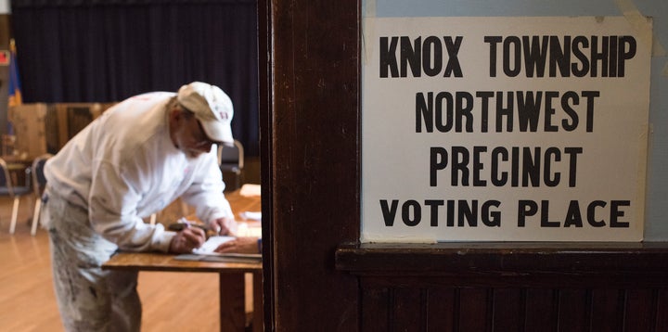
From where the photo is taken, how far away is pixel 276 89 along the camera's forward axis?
0.71 meters

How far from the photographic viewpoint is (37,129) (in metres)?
6.47

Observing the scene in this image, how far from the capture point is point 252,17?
7.11 m

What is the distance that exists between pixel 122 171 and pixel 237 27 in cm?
547

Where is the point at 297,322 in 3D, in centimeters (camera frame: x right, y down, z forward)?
(-5, 20, 74)

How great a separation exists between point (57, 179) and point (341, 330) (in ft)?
6.23

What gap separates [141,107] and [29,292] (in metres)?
2.23

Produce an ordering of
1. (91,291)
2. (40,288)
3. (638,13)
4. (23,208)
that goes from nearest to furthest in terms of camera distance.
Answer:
(638,13), (91,291), (40,288), (23,208)

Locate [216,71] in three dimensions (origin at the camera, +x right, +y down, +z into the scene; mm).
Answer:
(-1497, -1201, 7277)

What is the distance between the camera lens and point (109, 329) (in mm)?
2273

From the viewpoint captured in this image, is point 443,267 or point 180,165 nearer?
point 443,267

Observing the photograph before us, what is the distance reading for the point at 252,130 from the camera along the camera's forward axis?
7.29 meters

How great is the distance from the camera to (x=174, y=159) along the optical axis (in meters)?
2.22

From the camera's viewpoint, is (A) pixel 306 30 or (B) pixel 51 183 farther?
(B) pixel 51 183

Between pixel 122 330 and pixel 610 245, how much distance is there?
2158 millimetres

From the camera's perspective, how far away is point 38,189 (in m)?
5.25

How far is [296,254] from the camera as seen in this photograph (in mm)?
728

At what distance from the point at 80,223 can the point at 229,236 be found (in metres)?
0.58

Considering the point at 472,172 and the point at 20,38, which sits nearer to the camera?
the point at 472,172

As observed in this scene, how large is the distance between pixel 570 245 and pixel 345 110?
33 cm

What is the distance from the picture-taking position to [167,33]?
24.1ft

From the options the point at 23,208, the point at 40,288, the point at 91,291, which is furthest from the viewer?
the point at 23,208

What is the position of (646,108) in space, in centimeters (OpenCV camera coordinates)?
(39, -7, 71)
